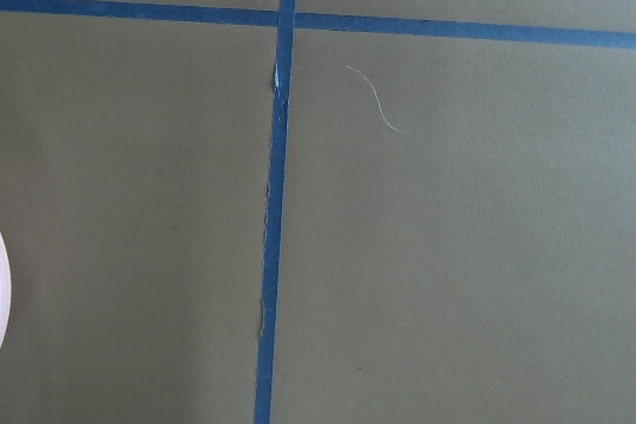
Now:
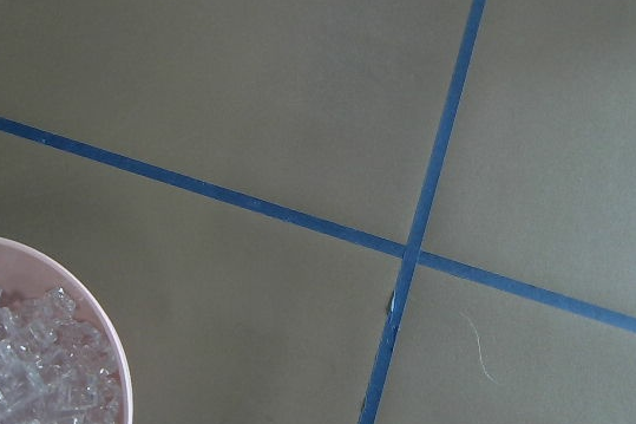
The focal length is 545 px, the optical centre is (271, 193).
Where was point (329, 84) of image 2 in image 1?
out of view
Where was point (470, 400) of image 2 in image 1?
[377, 157]
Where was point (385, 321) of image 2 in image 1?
[272, 99]
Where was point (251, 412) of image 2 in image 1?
[153, 227]
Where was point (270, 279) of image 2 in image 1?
[138, 85]
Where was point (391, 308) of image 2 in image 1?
[276, 83]
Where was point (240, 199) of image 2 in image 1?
[81, 5]
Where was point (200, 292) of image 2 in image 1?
[64, 119]
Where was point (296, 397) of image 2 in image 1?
[196, 200]
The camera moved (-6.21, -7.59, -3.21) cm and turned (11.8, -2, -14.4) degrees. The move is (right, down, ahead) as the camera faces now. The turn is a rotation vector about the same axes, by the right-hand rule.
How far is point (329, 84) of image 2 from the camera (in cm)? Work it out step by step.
Same point in image 1: out of view, so can't triangulate
Depth by eye: about 42.8 cm
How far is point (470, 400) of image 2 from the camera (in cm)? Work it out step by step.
Same point in image 1: (377, 157)
Lens distortion: small
Corrected for the turn = (377, 157) rotated by (-11.8, 2, 14.4) degrees = (390, 299)
Shift in y = 299 - 400 = -101 px
Pixels from centre = 299 - 193 = 106 px
Depth = (focal length * move down - pixels from centre * move ahead) / shift = (545 * (-7.59) - 106 * (-3.21)) / (-101) = (-4136.55 - (-340.26)) / (-101) = -3796.29 / (-101) = 37.6 cm
